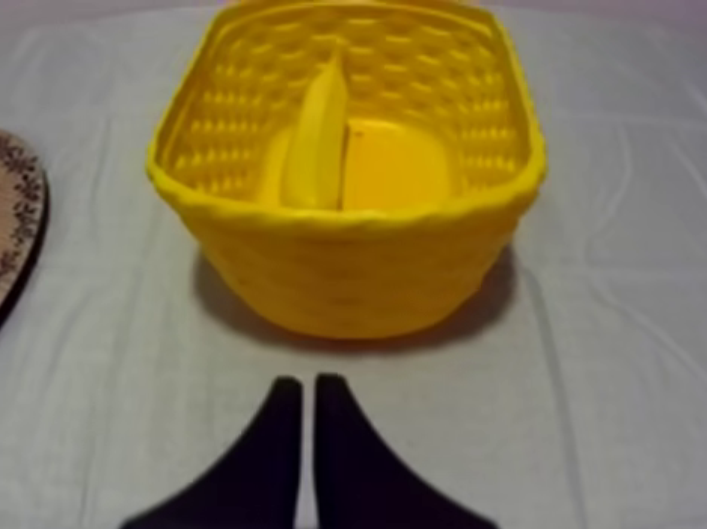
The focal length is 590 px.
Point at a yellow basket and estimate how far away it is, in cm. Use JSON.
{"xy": [351, 279], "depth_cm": 25.0}
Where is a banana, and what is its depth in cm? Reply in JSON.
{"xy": [315, 134], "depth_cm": 36.6}
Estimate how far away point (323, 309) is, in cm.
27.4
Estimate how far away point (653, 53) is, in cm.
52.3
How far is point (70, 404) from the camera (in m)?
0.290
